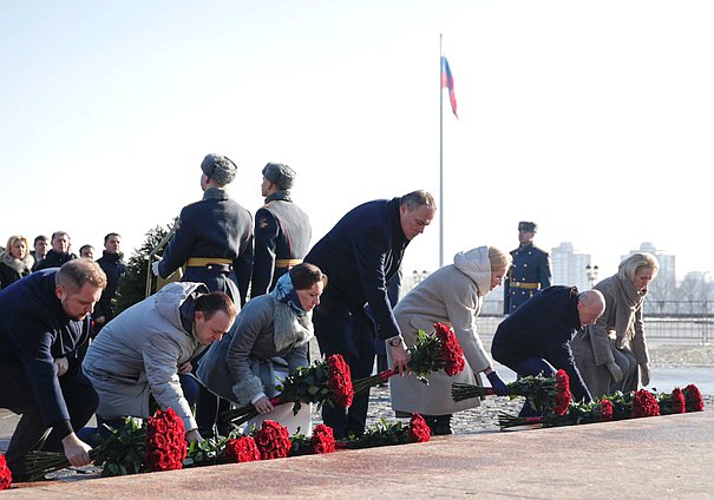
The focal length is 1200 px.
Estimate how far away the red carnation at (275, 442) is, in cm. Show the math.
Endpoints: (271, 420), (271, 459)
Real size ≈ 20.3 cm
Size in the image = 459 - 420 = 39 px
Depth = focal length × real size / size in the image = 1200 × 20.3 / 39 = 624.6 cm
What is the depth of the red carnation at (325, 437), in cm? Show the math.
Endpoints: (322, 423), (322, 454)
Real size ≈ 16.2 cm
Size in the image = 454 - 423 = 31 px
Depth = focal length × real size / size in the image = 1200 × 16.2 / 31 = 627.1 cm
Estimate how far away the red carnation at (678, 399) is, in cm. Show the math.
Endpoints: (677, 387), (680, 413)
Real size ≈ 20.2 cm
Size in the image = √((680 - 677)² + (413 - 387)²) = 26 px
Depth = focal length × real size / size in the image = 1200 × 20.2 / 26 = 932.3 cm
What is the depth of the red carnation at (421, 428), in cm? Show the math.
Endpoints: (419, 414), (419, 442)
Real size ≈ 16.6 cm
Size in the image = 442 - 414 = 28 px
Depth = focal length × real size / size in the image = 1200 × 16.6 / 28 = 711.4 cm
